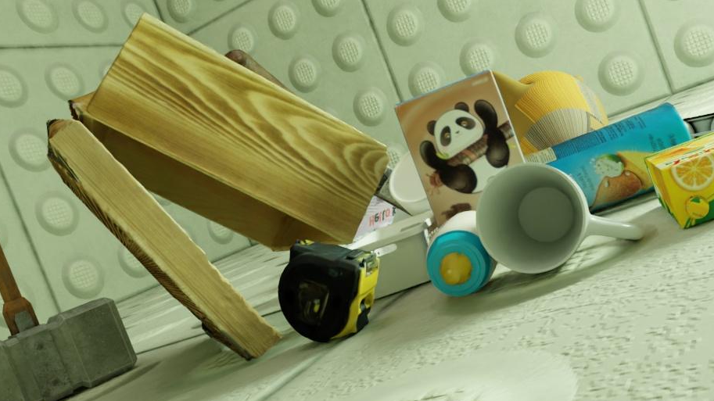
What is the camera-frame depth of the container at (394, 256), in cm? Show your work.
Edge pixels: (349, 245), (429, 218)
True size parallel to the image plane ~ 7.9 cm
Size in pixels = sqrt((429 - 349)**2 + (245 - 218)**2) = 84 px
Focal length ~ 720 px
Depth = focal length * true size / size in pixels = 720 * 7.9 / 84 = 67.7 cm
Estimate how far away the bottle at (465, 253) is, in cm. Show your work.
Edge pixels: (447, 220), (476, 292)
True size parallel to the image plane ~ 5.6 cm
Size in pixels = sqrt((476 - 447)**2 + (292 - 220)**2) = 78 px
Depth = focal length * true size / size in pixels = 720 * 5.6 / 78 = 51.7 cm
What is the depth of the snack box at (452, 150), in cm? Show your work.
Edge pixels: (432, 91), (475, 209)
True size parallel to the image plane ~ 10.6 cm
Size in pixels = sqrt((475 - 432)**2 + (209 - 91)**2) = 126 px
Depth = focal length * true size / size in pixels = 720 * 10.6 / 126 = 60.6 cm
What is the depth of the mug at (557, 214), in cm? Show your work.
Edge pixels: (477, 230), (643, 230)
True size parallel to the image plane ~ 11.5 cm
Size in pixels = 643 - 477 = 166 px
Depth = focal length * true size / size in pixels = 720 * 11.5 / 166 = 49.9 cm
